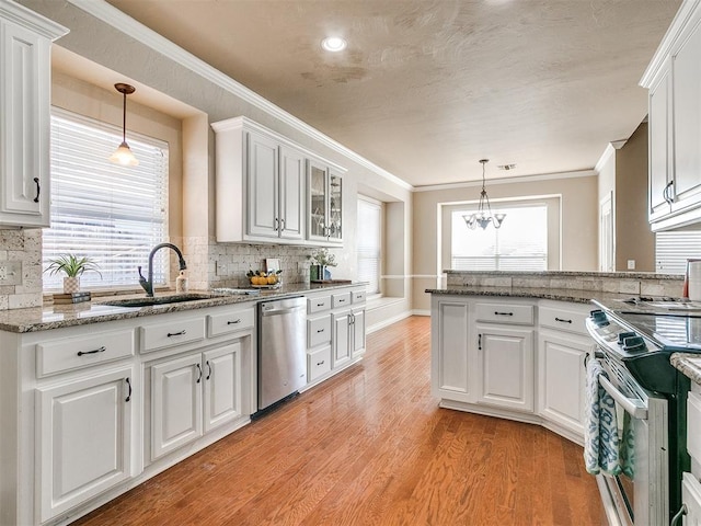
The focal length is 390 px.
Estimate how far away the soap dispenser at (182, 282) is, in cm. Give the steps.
Edges: (181, 270), (181, 293)
True size ≈ 16.7 cm
Size in pixels = 293 − 270 = 23 px
Depth = focal length × true size / size in pixels = 390 × 16.7 / 23 = 283.2 cm
